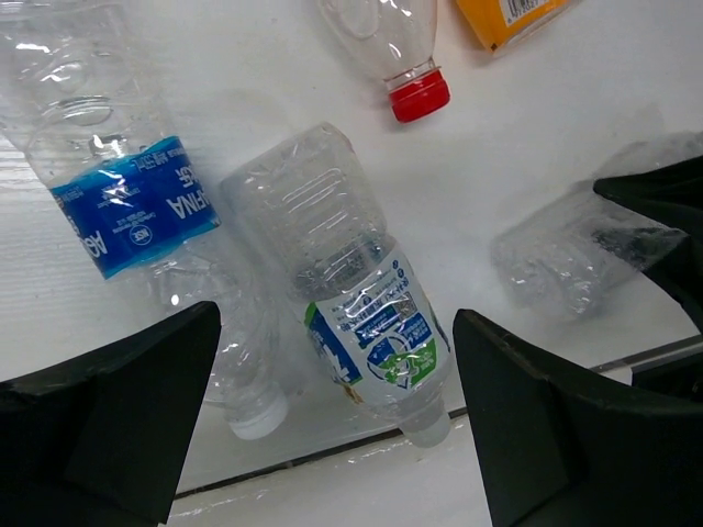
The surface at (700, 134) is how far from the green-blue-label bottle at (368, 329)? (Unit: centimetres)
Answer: 37.2
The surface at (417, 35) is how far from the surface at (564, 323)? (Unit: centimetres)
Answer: 25.1
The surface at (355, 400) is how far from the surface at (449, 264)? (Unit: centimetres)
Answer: 11.9
